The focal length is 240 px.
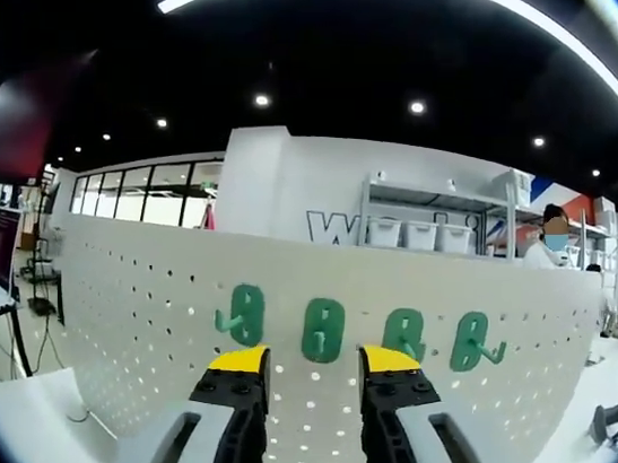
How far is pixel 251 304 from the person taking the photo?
0.505 ft

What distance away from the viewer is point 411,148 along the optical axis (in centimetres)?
256.8

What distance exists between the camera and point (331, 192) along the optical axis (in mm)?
2643

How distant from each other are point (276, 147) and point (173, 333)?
2620 mm

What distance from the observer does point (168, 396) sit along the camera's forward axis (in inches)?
6.34

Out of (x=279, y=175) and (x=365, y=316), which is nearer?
(x=365, y=316)

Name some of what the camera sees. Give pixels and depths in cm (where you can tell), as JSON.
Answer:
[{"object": "person", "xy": [545, 253]}, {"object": "white perforated mounting plate", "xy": [130, 320], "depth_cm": 17.7}, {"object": "green hook", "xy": [323, 330], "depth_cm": 14.3}]

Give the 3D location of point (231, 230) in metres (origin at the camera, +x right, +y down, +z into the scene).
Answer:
(-0.853, -0.009, 2.523)

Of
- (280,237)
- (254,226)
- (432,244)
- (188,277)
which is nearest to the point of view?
(188,277)

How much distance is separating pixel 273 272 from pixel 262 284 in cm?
1.1

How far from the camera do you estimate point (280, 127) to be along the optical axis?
8.497 ft

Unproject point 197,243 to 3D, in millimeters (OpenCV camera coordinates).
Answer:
(-85, 9, 168)

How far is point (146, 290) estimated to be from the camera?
0.175 m

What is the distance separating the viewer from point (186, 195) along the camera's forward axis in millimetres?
3539

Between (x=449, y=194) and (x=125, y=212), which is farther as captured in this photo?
(x=125, y=212)

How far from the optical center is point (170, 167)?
3.706 m

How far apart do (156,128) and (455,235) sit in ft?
15.544

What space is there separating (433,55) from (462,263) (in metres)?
2.498
